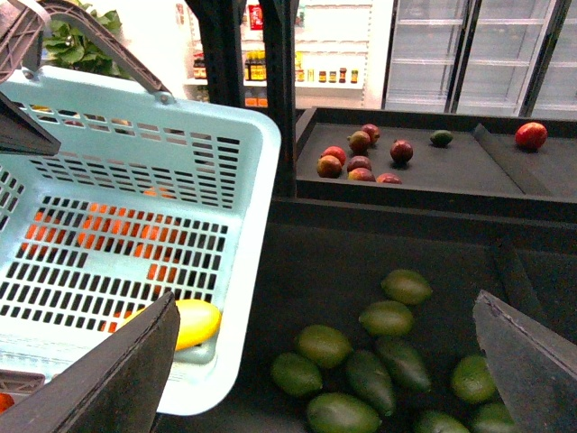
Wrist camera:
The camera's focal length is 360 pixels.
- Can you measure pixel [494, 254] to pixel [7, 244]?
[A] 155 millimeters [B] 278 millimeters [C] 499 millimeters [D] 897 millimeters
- [D]
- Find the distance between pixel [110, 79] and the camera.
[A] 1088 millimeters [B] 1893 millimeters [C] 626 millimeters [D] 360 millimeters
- [D]
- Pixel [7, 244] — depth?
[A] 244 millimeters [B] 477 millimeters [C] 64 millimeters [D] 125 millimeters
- [B]
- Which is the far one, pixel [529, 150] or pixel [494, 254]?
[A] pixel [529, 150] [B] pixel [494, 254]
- [A]
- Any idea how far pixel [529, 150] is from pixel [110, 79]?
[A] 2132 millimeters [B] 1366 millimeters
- [B]
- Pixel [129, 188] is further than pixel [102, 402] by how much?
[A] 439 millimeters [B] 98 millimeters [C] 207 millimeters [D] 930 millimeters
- [A]
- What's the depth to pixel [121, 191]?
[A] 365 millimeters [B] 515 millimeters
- [B]
